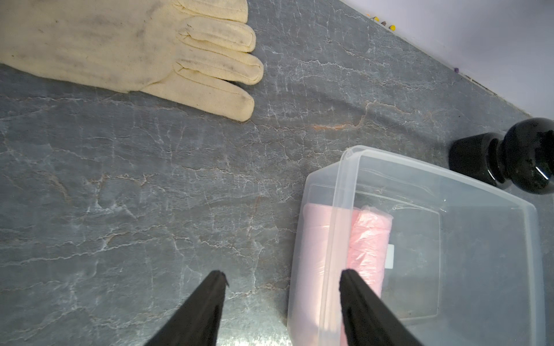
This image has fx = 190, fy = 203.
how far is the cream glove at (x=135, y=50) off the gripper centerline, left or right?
Left by 0.131 metres

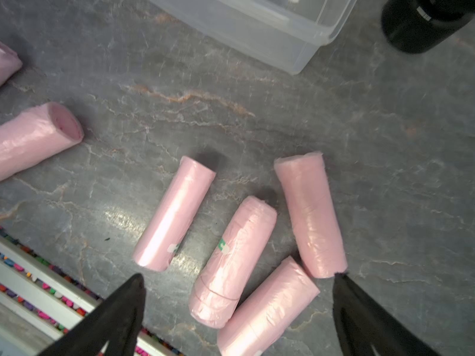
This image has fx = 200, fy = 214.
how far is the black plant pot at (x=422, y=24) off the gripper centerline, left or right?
Right by 0.223 metres

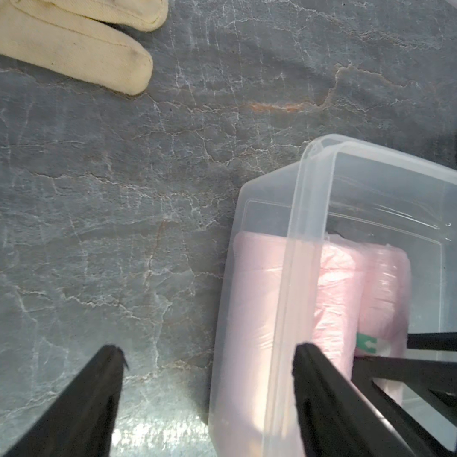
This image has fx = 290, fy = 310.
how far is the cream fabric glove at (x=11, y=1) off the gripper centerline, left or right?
Left by 0.104 metres

